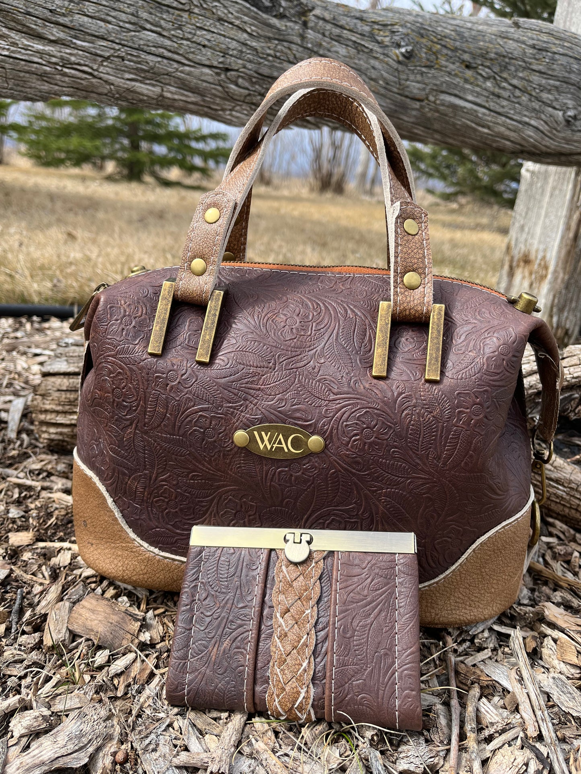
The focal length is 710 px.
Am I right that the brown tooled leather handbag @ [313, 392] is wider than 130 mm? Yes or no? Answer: yes
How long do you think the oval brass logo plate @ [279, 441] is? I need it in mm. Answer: around 55 mm
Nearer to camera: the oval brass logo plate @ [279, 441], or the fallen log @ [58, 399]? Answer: the oval brass logo plate
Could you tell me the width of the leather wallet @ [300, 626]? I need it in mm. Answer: around 140 mm
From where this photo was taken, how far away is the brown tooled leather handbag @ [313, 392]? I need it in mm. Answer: around 430 mm
